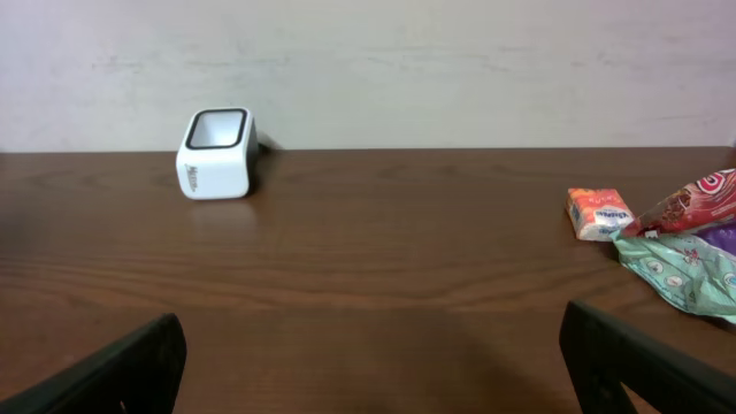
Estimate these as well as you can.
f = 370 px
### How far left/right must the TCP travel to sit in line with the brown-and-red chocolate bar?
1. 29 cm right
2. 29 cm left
1

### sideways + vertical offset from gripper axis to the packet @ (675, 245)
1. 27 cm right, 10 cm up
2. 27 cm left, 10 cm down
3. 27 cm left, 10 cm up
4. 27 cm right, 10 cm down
4

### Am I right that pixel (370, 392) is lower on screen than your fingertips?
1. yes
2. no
1

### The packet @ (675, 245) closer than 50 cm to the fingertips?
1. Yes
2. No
1

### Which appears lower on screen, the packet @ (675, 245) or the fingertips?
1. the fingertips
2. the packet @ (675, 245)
1

